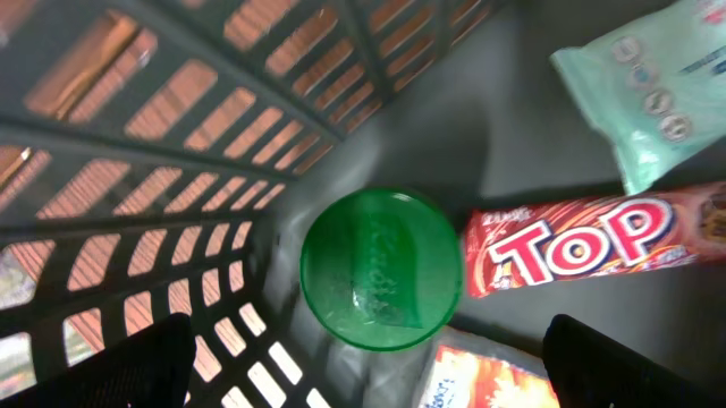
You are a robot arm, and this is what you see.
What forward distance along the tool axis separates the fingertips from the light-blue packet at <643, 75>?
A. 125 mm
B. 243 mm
A
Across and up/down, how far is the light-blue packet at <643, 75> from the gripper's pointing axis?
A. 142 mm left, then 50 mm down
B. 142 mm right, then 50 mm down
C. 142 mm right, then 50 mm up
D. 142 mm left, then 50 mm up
C
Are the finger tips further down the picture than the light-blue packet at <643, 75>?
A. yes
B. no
A
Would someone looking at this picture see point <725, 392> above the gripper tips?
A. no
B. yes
A
